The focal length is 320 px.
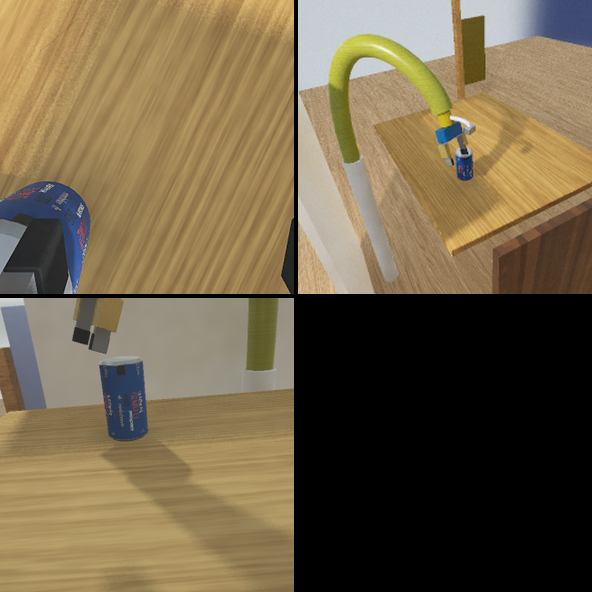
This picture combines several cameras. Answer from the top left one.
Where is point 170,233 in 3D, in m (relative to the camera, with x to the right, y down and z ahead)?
(0.018, 0.069, 0.253)

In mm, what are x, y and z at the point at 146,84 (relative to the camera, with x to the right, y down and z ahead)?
(0, -49, 248)

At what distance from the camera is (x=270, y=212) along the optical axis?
0.861 ft

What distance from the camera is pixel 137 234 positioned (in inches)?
9.85

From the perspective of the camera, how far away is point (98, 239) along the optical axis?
0.809 feet

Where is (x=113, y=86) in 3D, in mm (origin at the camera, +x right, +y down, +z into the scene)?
(-26, -47, 245)

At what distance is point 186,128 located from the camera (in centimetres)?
25.3

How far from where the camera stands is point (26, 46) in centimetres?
23.7

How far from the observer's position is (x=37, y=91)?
0.239 m

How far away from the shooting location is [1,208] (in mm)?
143

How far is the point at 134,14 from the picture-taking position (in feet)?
0.806

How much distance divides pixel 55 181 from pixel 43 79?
79 millimetres

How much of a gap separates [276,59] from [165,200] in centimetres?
14.5

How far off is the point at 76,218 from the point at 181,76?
13.6 cm

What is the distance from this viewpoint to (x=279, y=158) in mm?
262

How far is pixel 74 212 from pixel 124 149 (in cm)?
7.2
